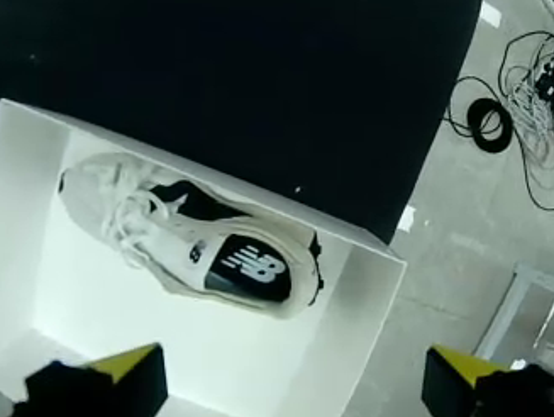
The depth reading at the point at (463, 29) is 36.2 cm.
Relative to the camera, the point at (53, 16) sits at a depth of 36.1 cm.
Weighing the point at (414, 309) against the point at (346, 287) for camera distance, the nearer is the point at (346, 287).
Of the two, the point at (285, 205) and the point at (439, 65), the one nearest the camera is the point at (285, 205).
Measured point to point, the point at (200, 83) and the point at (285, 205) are 18.3 cm apart.
